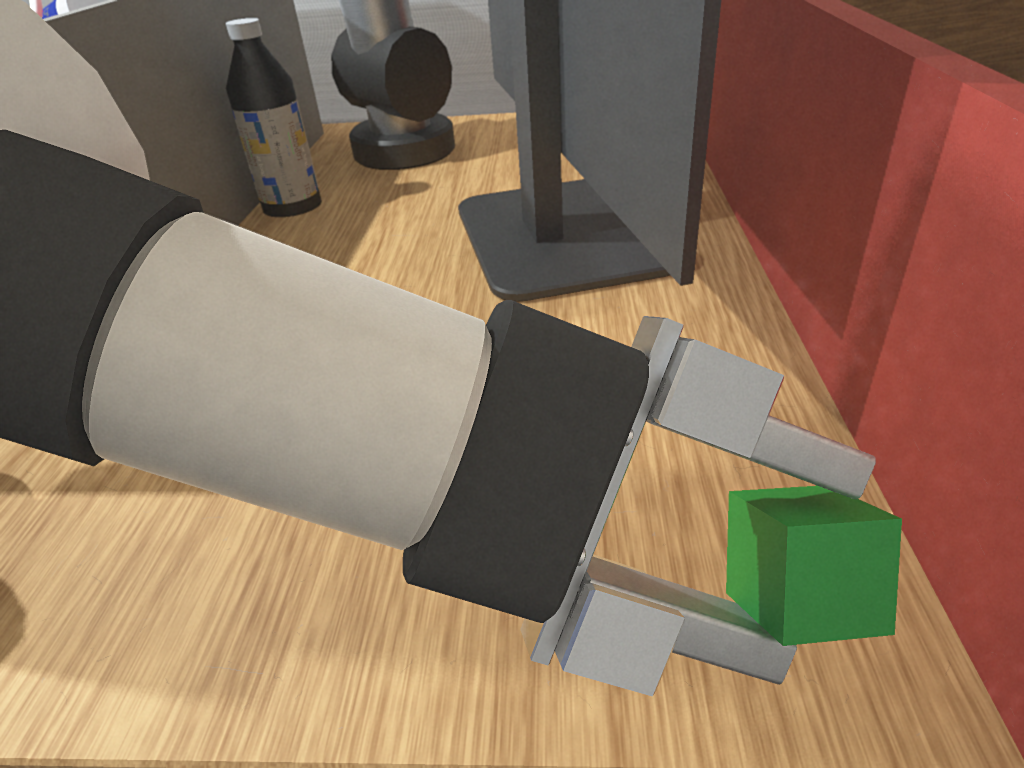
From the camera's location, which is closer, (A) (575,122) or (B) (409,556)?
(B) (409,556)

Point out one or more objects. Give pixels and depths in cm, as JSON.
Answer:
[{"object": "monitor", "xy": [612, 129], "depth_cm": 44.7}]

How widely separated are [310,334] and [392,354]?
1.8cm

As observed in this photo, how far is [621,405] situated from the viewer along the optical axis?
0.173 meters

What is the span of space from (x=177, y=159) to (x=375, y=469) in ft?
1.908

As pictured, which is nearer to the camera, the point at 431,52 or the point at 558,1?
the point at 558,1

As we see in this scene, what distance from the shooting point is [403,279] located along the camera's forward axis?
601 millimetres

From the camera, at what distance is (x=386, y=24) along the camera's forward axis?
0.756 meters

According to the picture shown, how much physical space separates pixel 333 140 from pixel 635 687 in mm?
912

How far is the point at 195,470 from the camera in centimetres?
15.3

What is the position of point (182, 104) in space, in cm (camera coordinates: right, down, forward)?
(-30.0, -25.5, 62.5)

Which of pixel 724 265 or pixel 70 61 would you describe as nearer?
pixel 70 61

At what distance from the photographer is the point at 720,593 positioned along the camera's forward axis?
32.3cm

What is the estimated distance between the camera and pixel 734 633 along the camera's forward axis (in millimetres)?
192

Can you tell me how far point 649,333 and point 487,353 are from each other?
0.049 meters

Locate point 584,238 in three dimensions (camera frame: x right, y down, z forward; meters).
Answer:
(0.065, -0.131, 0.619)

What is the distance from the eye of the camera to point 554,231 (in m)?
0.615

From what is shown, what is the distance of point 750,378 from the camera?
17.9 centimetres
